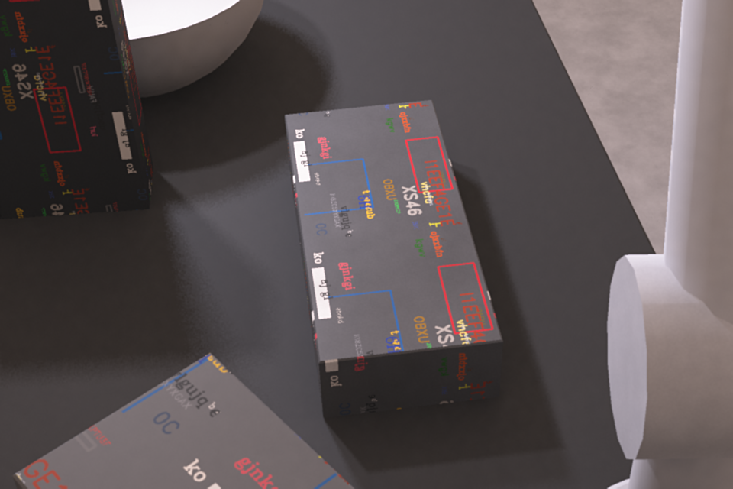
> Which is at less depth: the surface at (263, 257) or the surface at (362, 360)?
the surface at (362, 360)
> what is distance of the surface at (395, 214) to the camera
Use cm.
62.0cm
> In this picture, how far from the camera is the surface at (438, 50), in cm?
80.0cm
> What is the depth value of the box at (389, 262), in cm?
59.4cm
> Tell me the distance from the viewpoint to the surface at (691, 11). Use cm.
34.5cm
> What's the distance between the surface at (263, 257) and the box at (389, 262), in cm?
9.3cm
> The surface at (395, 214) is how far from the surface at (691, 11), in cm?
29.0cm
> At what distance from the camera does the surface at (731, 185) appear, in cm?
34.8cm
